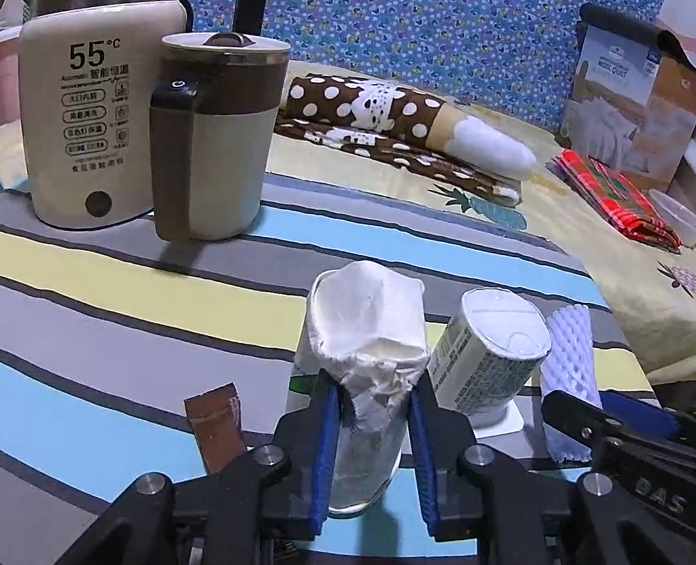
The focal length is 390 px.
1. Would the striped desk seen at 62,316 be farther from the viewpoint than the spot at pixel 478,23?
Nope.
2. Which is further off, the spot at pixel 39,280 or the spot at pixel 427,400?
The spot at pixel 39,280.
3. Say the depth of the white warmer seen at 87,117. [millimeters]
Approx. 199mm.
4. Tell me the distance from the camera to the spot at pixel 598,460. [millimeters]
Approx. 116mm.
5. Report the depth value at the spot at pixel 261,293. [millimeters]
Approx. 238mm.
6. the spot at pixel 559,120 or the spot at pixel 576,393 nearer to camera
The spot at pixel 576,393.
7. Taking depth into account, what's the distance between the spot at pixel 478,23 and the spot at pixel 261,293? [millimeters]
Approx. 1305mm.
